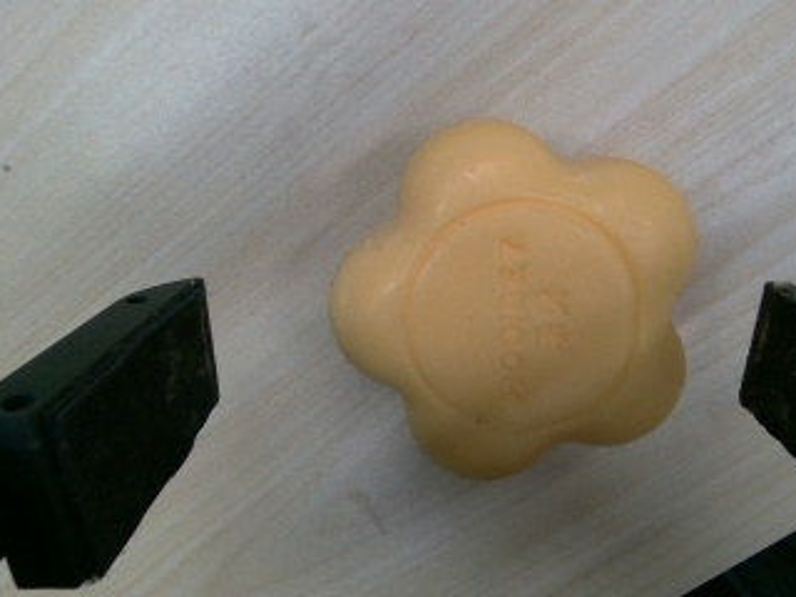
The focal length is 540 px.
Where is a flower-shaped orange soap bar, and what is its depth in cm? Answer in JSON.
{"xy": [503, 294], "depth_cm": 8.6}
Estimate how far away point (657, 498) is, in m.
0.132
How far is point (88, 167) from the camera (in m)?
0.122
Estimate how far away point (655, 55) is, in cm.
11.1
